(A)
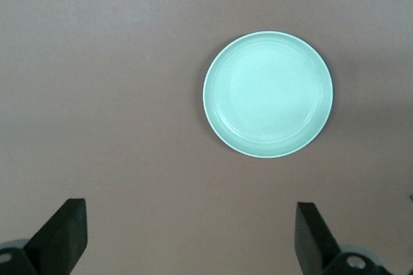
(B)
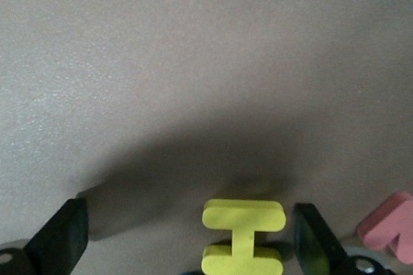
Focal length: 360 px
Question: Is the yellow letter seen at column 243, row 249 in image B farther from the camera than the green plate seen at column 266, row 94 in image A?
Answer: No

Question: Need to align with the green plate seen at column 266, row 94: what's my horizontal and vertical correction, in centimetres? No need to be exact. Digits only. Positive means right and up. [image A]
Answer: [+9, +1]

